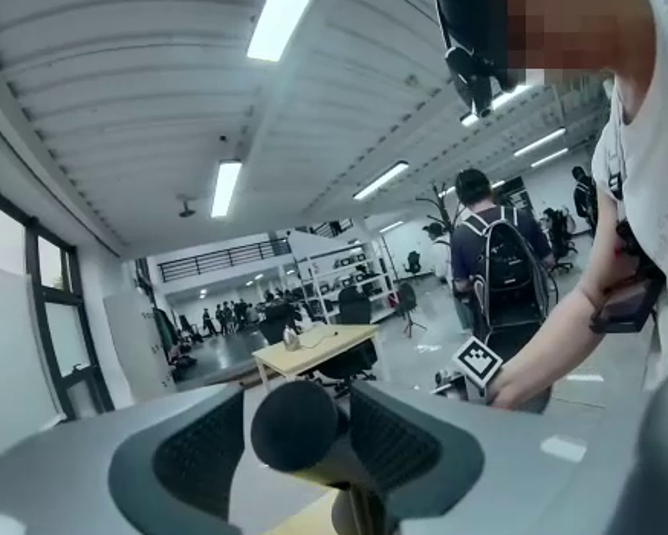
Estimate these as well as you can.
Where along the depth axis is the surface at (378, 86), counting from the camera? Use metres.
1.97 m
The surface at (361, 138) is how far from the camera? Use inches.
113 in
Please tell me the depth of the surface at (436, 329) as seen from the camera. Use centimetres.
372 cm
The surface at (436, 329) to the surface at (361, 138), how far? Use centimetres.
314 cm
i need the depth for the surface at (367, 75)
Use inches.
70 in
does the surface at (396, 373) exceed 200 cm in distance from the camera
yes
